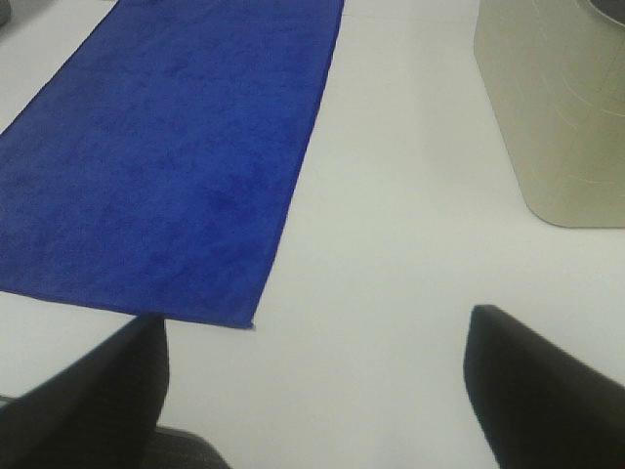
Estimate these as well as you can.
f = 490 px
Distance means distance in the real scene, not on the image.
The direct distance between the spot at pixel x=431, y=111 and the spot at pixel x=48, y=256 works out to 40.1 cm.
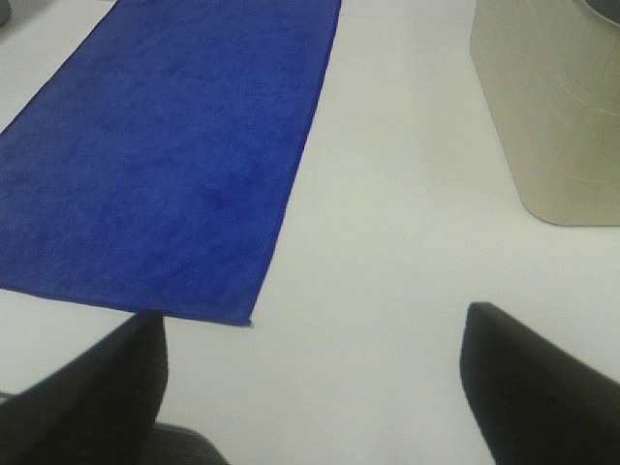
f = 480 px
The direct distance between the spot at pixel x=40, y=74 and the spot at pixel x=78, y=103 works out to 8.5 cm.
